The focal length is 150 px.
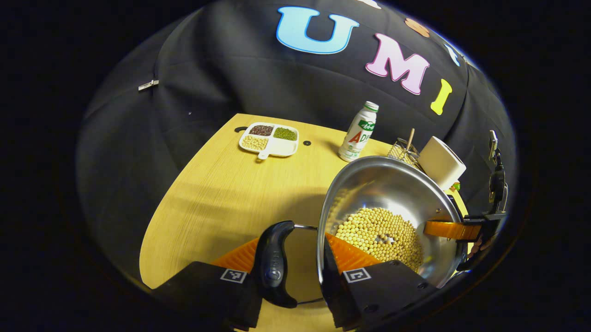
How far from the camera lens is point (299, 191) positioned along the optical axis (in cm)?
30.8

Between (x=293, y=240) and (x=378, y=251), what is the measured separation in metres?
0.138

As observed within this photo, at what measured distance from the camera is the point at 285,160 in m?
0.377

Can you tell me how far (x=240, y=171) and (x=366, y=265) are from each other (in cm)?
30.8

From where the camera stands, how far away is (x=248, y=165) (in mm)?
337

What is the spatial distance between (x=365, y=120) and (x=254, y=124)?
33.5cm

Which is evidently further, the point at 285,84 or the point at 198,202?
the point at 285,84

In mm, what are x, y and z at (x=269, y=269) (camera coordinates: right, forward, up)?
(-16, 69, -69)

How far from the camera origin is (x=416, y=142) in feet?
2.054

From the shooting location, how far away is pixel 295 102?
0.566m

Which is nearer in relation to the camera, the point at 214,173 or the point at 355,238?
the point at 355,238

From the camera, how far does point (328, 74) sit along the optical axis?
1.573 ft

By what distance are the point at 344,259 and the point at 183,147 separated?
2.449 ft

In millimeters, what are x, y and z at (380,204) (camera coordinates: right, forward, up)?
(148, 219, -70)

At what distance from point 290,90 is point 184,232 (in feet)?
2.042

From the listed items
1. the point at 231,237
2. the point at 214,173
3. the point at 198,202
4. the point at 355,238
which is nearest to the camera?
the point at 355,238

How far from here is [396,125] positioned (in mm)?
611

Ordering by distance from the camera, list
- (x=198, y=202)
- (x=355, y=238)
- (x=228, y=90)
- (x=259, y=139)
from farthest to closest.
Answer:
1. (x=228, y=90)
2. (x=259, y=139)
3. (x=198, y=202)
4. (x=355, y=238)

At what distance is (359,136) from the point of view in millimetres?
361

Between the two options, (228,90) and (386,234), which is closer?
(386,234)

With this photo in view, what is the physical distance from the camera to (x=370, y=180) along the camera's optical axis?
0.207 meters

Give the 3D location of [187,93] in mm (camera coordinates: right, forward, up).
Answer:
(-445, 408, 355)

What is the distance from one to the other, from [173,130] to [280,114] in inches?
19.67
